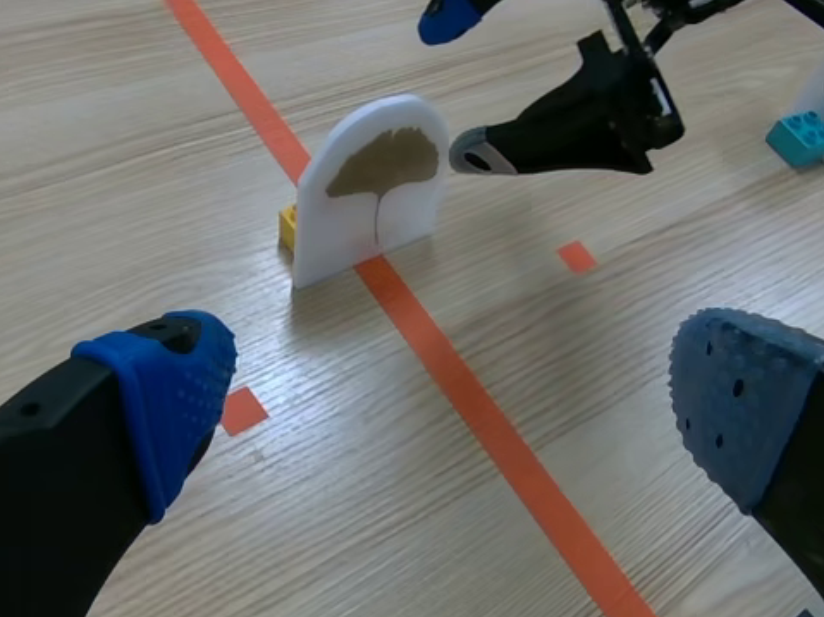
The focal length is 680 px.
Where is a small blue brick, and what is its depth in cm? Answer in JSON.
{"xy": [800, 136], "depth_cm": 48.2}
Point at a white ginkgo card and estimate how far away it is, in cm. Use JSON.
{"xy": [372, 183], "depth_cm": 33.2}
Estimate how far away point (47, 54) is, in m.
0.43
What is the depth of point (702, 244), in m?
0.43
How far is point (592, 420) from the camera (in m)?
0.34
